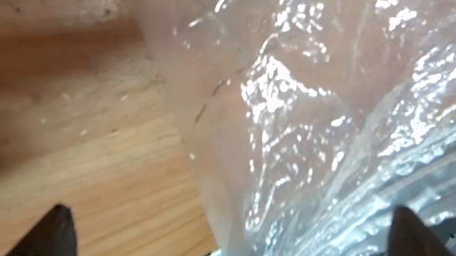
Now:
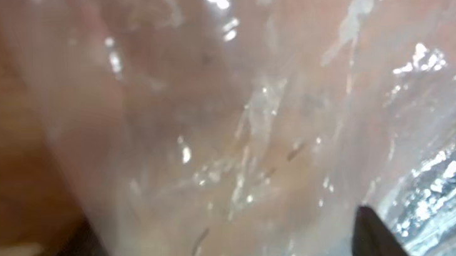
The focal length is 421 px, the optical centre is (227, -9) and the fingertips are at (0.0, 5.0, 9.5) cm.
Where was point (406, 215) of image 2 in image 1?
[406, 122]
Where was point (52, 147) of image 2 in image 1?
[116, 21]
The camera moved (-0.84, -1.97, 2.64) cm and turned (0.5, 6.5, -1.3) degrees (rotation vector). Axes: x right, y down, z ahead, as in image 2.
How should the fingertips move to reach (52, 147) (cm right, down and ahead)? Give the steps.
Same point in image 1: (116, 21)
Lens distortion: small
With the camera's turn undone = (116, 21) rotated by (-0.5, -6.5, 1.3) degrees = (62, 23)
Parallax in y = 23 - 147 = -124 px
Pixels from centre = 23 - (-9) = 32 px
Depth = (focal length * move down - pixels from centre * move ahead) / parallax = (421 * (-1.97) - 32 * 2.64) / (-124) = (-829.37 - 84.48) / (-124) = -913.85 / (-124) = 7.4 cm
Right of the camera = (x - centre x) * depth / focal length = (52 - 227) * 7.4 / 421 = -3.1 cm
Down from the camera = (y - centre y) * depth / focal length = (147 - (-9)) * 7.4 / 421 = 2.7 cm
From the fingertips = (right, down, depth) - fingertips = (-3.1, 2.7, 7.4) - (0.0, 5.0, 9.5) = (-3.1, -2.3, -2.1) cm
Between the fingers? no
